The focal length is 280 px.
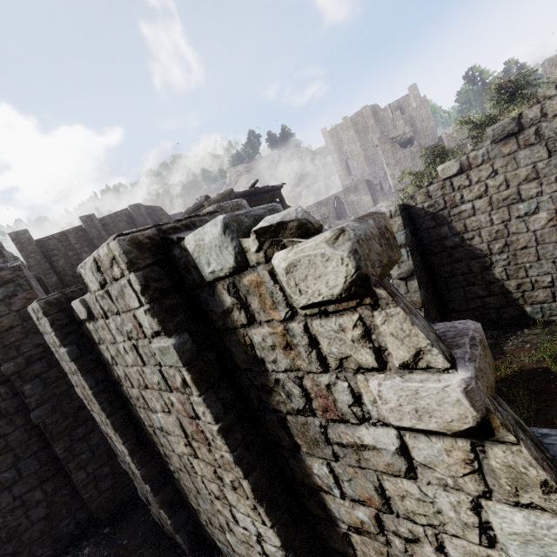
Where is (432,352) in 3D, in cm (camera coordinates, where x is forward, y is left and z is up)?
(161, -89, -43)

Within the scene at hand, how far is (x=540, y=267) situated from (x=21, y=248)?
32.0 m

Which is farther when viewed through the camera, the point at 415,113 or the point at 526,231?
the point at 415,113

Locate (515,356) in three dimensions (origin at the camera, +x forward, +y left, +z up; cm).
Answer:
(802, -683, -224)

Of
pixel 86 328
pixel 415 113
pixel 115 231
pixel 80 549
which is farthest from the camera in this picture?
pixel 415 113

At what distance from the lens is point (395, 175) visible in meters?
46.8

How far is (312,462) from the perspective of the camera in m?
2.72

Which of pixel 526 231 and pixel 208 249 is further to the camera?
pixel 526 231

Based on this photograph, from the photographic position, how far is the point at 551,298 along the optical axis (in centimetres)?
864

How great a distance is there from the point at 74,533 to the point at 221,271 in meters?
10.5

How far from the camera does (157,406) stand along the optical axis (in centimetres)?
350

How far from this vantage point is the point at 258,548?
3354 mm

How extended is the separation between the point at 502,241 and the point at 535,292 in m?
1.94

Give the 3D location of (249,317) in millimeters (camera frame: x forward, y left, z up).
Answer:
(2426, 254, -337)

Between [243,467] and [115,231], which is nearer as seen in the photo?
[243,467]

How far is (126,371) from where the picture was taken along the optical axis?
16.4 feet

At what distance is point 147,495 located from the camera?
20.7 ft

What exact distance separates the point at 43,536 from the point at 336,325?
1092cm

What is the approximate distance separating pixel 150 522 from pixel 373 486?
8.20 m

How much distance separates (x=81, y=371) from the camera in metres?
5.49

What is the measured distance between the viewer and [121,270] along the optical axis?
259 centimetres

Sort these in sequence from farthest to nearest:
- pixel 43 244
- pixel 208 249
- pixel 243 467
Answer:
pixel 43 244, pixel 243 467, pixel 208 249

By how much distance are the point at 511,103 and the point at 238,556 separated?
17.6 meters
